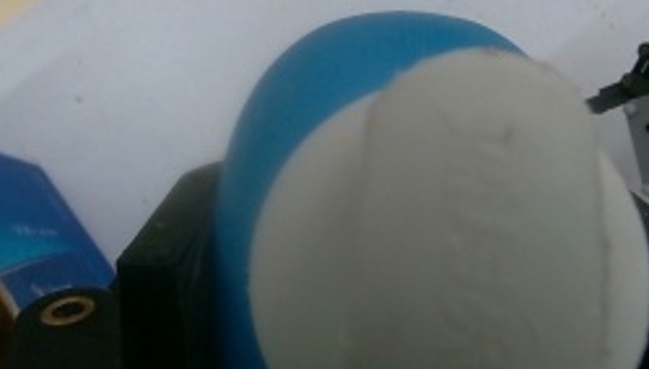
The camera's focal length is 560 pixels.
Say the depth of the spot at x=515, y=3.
The depth is 46.9cm.

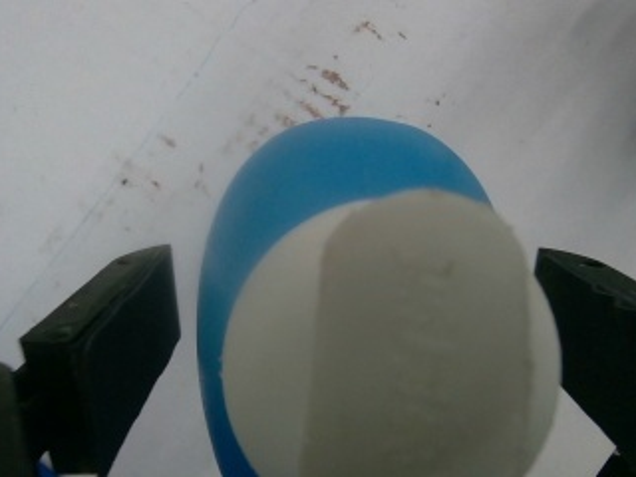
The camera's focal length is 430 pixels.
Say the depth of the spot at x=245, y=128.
The depth is 22.5cm.

